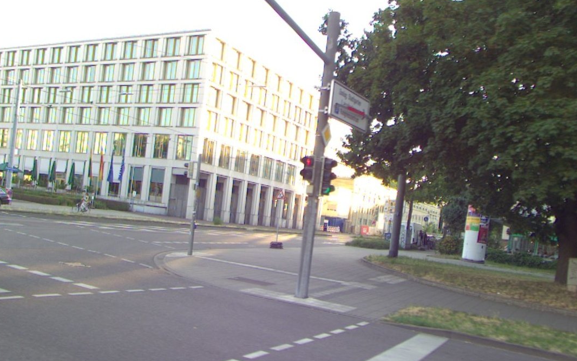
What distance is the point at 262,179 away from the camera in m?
80.1

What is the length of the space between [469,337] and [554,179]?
5142 mm

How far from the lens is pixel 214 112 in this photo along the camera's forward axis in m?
68.5

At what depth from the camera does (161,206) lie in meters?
67.8

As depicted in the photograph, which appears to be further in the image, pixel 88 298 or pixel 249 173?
pixel 249 173

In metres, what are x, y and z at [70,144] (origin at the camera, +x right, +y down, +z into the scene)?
(-32.18, -4.99, 77.30)

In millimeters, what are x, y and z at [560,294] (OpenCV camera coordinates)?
(8536, 3462, 17169)

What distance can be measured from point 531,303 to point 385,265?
323 inches

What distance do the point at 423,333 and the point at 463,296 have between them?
6417mm

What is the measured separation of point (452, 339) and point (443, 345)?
988 mm

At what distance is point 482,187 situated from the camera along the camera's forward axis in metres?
17.7

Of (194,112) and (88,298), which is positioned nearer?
(88,298)

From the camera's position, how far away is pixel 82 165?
75630 mm

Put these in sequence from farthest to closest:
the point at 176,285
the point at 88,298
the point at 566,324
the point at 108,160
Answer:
the point at 108,160 > the point at 566,324 > the point at 176,285 > the point at 88,298

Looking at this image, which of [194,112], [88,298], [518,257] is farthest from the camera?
[194,112]

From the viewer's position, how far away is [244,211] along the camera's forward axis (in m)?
77.7

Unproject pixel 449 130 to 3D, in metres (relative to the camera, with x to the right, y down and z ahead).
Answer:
(4.19, -1.23, 14.46)

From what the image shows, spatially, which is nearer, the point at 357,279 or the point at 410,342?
the point at 410,342

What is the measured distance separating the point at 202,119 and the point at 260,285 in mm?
55021

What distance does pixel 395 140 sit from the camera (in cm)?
1646

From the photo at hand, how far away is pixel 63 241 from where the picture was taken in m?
17.2

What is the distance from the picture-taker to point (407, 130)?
1628 cm

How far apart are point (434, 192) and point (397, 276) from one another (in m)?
28.1
